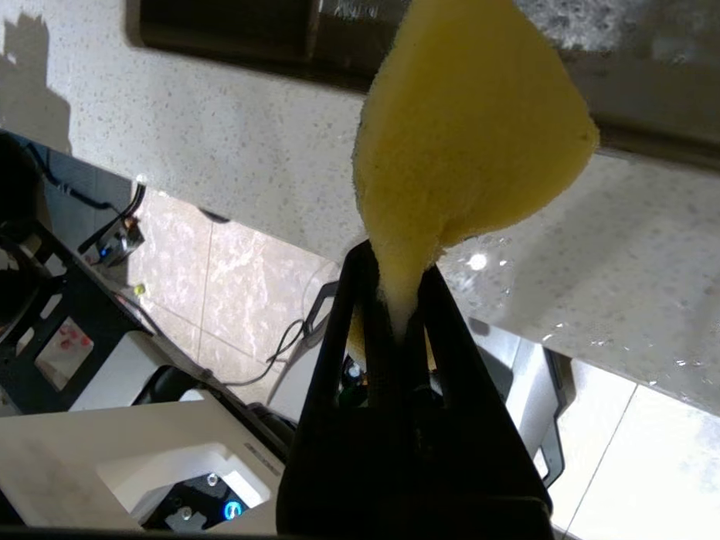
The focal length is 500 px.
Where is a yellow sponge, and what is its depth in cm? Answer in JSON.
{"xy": [466, 132], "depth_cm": 10.1}
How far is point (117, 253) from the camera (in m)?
1.811
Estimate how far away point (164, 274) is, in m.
1.783
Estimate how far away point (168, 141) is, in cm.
37.5
